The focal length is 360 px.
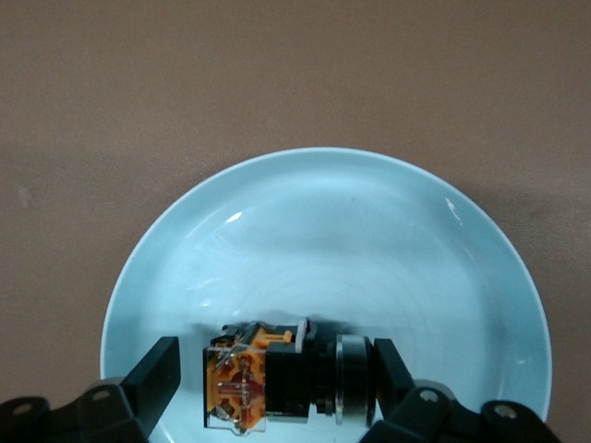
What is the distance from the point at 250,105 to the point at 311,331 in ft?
0.34

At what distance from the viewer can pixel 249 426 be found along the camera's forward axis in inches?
5.34

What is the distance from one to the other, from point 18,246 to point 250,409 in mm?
133

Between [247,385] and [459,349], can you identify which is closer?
[247,385]

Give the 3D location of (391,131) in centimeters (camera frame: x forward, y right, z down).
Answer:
(16.0, 4.2, -4.2)

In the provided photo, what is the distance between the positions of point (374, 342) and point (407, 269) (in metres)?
0.03

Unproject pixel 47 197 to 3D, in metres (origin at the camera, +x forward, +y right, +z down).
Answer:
(0.166, -0.118, -0.013)

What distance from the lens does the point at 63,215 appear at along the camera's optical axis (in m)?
0.17

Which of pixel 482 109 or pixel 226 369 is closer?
pixel 226 369

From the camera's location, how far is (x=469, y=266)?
152mm

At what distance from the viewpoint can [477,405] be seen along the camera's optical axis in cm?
15.6

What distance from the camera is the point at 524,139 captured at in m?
0.16

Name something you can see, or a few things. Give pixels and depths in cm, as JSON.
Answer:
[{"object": "orange switch", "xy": [276, 378], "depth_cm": 13.2}, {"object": "light blue plate", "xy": [331, 231], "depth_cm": 15.5}]

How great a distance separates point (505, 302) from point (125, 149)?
18.1cm

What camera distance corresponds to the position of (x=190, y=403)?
161 mm

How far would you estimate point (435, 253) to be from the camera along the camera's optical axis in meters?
0.15

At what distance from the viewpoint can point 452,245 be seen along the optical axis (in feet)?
0.50
